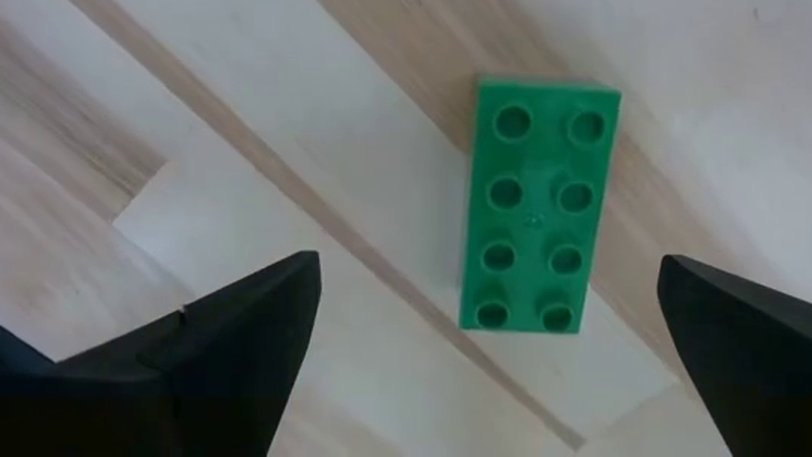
(1) What's the straight-line gap from fingertip to the green brick near 538,206, in inches? Just the number.
Solution: 0.7
